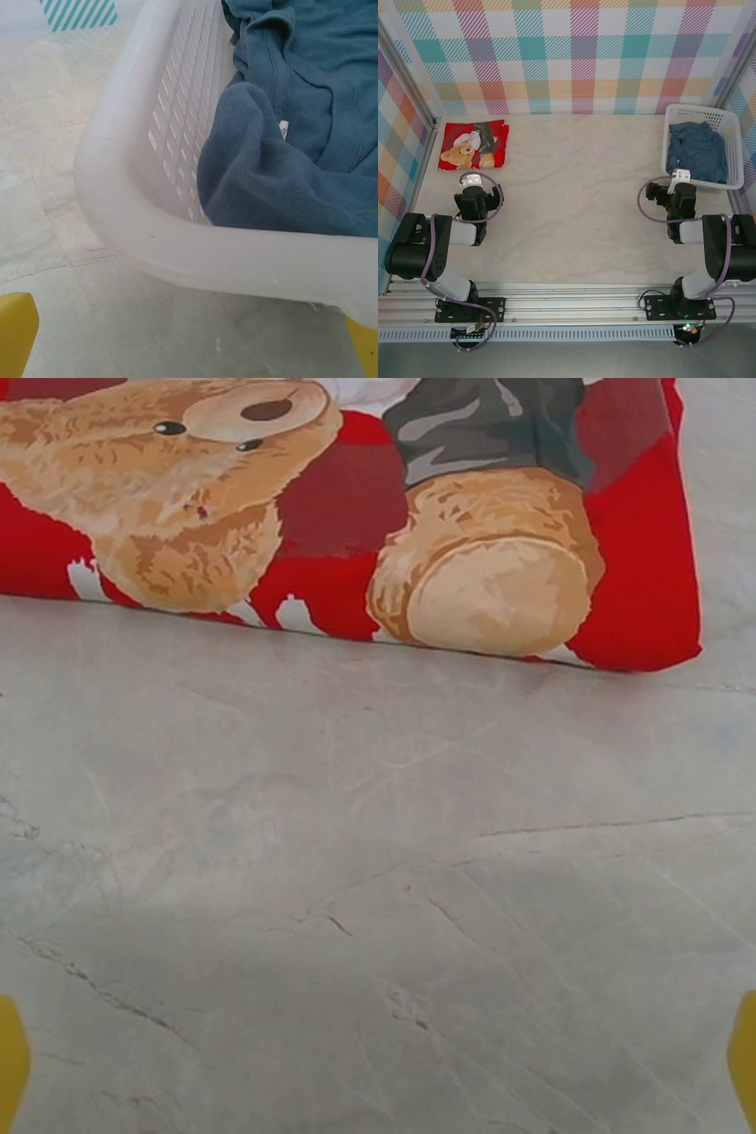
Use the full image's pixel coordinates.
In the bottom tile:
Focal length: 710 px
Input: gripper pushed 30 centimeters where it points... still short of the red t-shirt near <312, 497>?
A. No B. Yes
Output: A
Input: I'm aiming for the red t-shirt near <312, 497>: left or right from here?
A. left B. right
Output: A
